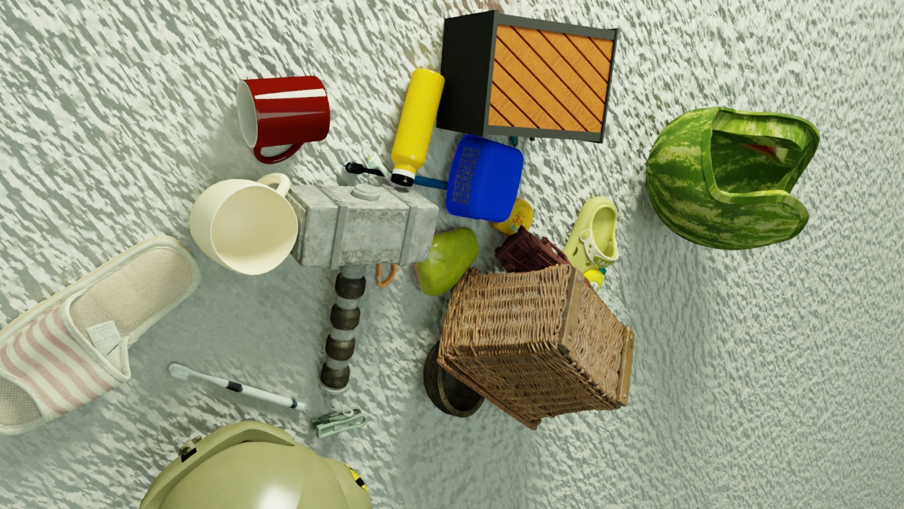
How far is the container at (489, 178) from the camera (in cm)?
89.8
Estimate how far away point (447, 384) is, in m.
0.924
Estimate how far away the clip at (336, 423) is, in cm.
89.2
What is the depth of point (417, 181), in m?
0.851
